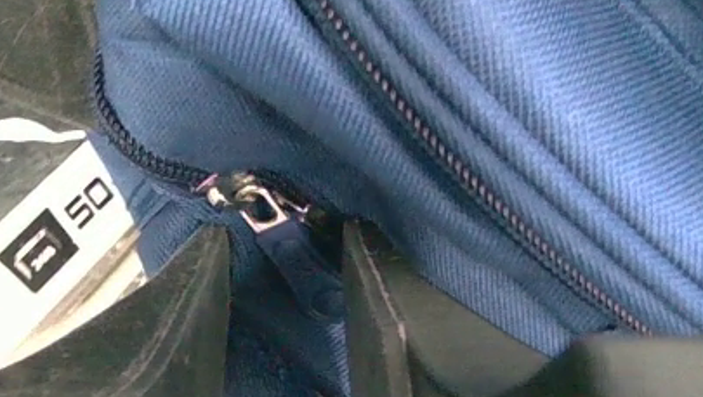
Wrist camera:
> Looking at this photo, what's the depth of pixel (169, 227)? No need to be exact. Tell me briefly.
Pixel (169, 227) is at a depth of 144 millimeters.
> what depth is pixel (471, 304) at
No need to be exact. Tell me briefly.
Pixel (471, 304) appears at a camera distance of 125 millimeters.
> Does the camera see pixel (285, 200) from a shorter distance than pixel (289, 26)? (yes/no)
no
